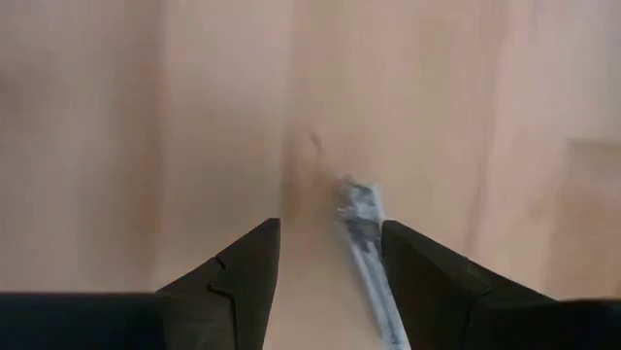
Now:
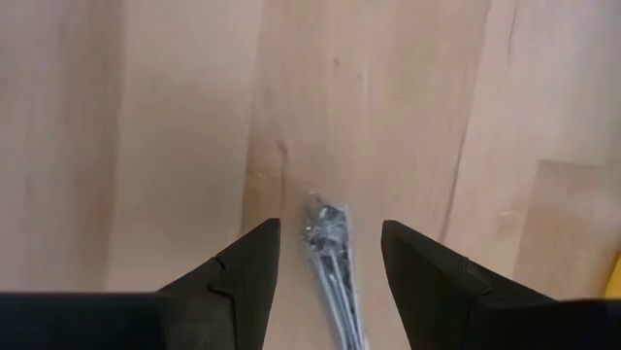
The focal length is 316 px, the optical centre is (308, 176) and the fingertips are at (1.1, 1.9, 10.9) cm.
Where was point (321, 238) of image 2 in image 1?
[353, 218]
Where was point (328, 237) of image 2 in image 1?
[360, 216]
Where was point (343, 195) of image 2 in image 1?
[374, 177]
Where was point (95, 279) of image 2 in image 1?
[143, 277]
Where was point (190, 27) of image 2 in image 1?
[223, 31]
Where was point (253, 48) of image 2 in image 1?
[283, 47]
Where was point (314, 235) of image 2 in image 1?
[346, 216]
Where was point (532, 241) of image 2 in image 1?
[564, 225]
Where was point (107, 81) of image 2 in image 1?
[149, 85]
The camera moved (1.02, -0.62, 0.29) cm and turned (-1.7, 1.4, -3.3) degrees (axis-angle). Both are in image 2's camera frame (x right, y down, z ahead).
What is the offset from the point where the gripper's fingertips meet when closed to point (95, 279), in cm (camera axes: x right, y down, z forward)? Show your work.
Match in image 1: (143, 277)
Lens distortion: small
Corrected for the turn = (143, 277) rotated by (1.7, -1.4, 3.3) degrees = (129, 258)
Disparity in x = 129 - 95 = 34 px
Pixels from centre = 129 - 308 = -179 px
Depth = (focal length × move right - pixels from centre × move ahead) / disparity = (316 × 1.02 - (-179) × 0.29) / 34 = (322.32 - (-51.91)) / 34 = 374.23 / 34 = 11.0 cm
Right of the camera = (x - centre x) × depth / focal length = (95 - 308) × 11.0 / 316 = -7.4 cm
Down from the camera = (y - centre y) × depth / focal length = (279 - 176) × 11.0 / 316 = 3.6 cm
Offset = (right, down, depth) - fingertips = (-7.4, 3.6, 11.0) - (1.1, 1.9, 10.9) = (-8.5, 1.7, 0.1) cm
If I closed now, would that point be between the fingertips? no
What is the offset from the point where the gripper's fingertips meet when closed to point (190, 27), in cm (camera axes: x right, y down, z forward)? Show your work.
Match in image 1: (223, 31)
Lens distortion: small
Corrected for the turn = (223, 31) rotated by (1.7, -1.4, 3.3) degrees = (222, 13)
Disparity in x = 222 - 190 = 32 px
Pixels from centre = 222 - 308 = -86 px
Depth = (focal length × move right - pixels from centre × move ahead) / disparity = (316 × 1.02 - (-86) × 0.29) / 32 = (322.32 - (-24.94)) / 32 = 347.26 / 32 = 10.9 cm
Right of the camera = (x - centre x) × depth / focal length = (190 - 308) × 10.9 / 316 = -4.1 cm
Down from the camera = (y - centre y) × depth / focal length = (27 - 176) × 10.9 / 316 = -5.1 cm
Offset = (right, down, depth) - fingertips = (-4.1, -5.1, 10.9) - (1.1, 1.9, 10.9) = (-5.2, -7.0, 0.0) cm
If I closed now, would that point be between the fingertips? no
